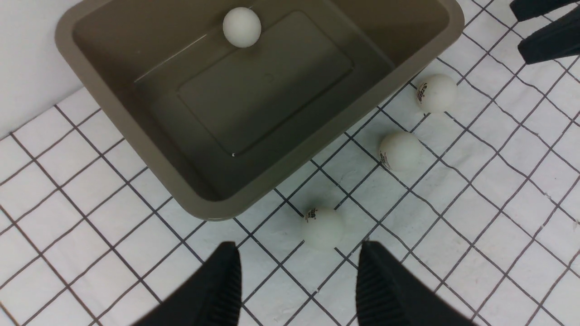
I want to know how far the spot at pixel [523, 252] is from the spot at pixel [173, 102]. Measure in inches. 14.8 inches
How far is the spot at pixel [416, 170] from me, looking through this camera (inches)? 16.4 inches
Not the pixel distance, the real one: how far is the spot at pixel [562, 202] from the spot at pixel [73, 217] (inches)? 18.7 inches
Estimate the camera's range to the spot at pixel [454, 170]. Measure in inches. 16.5 inches
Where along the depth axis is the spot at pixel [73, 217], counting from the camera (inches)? 14.9 inches
